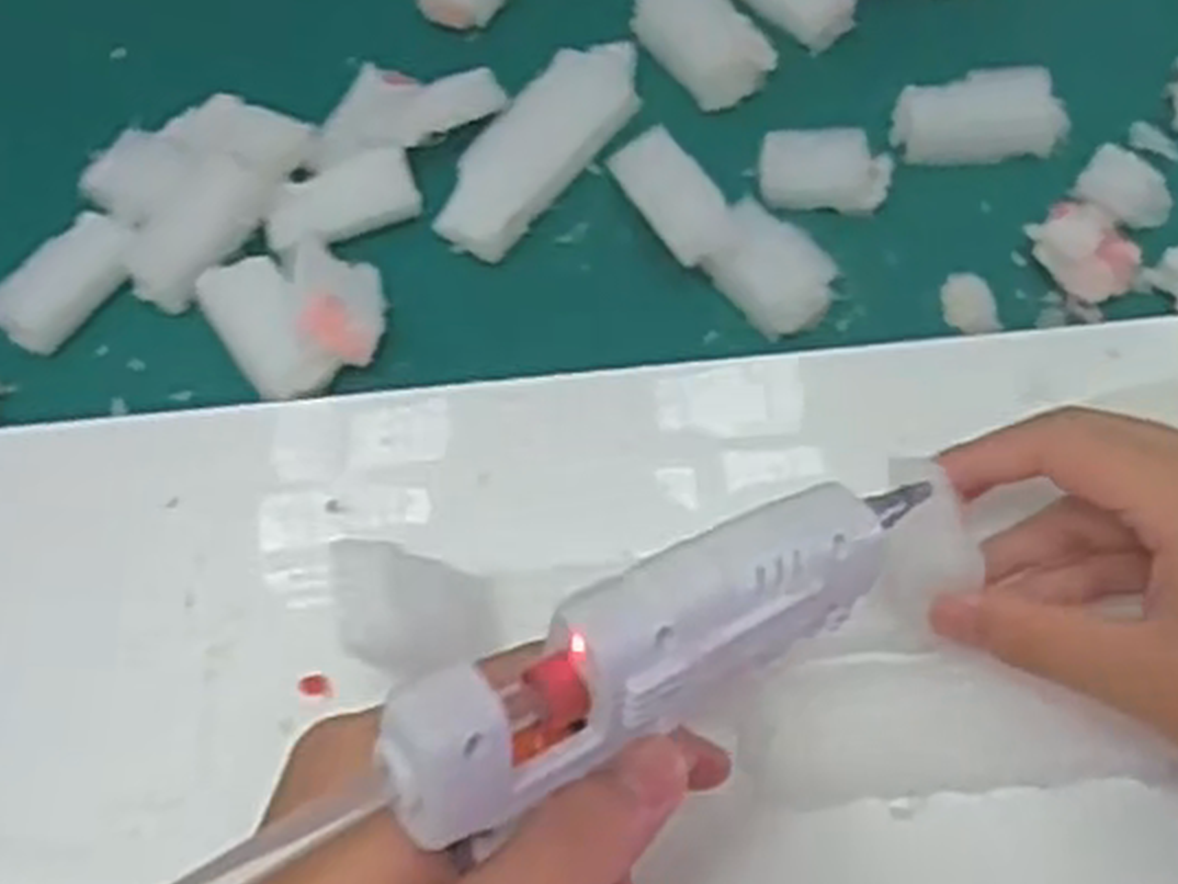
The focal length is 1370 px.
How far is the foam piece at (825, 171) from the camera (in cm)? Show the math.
Endpoints: (757, 169), (893, 169)
Physical size ≈ 5.1 cm
Apparent size = 893 − 757 = 136 px
Depth = focal length × physical size / apparent size = 1370 × 5.1 / 136 = 51.4 cm
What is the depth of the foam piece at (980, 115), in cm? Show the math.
Endpoints: (890, 136), (1065, 110)
Physical size ≈ 6.7 cm
Apparent size = √((1065 − 890)² + (136 − 110)²) = 177 px
Depth = focal length × physical size / apparent size = 1370 × 6.7 / 177 = 51.9 cm
